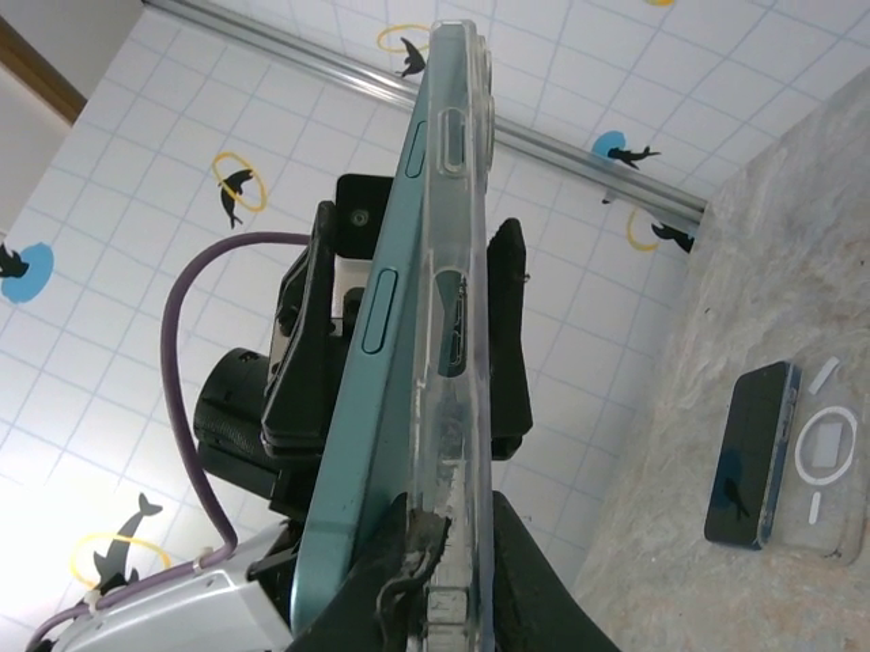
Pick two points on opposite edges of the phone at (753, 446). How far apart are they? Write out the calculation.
Real size ≈ 14.5 cm
Edges: (734, 545), (770, 365)
Apparent size = √((770 - 734)² + (545 - 365)²) = 184 px
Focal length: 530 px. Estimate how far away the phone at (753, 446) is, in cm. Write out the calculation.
Distance from the camera = focal length × real size / apparent size = 530 × 14.5 / 184 = 41.8 cm
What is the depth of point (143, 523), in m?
0.726
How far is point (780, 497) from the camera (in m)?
0.370
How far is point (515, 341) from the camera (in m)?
0.169
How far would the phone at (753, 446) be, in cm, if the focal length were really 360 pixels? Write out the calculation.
Distance from the camera = focal length × real size / apparent size = 360 × 14.5 / 184 = 28.4 cm
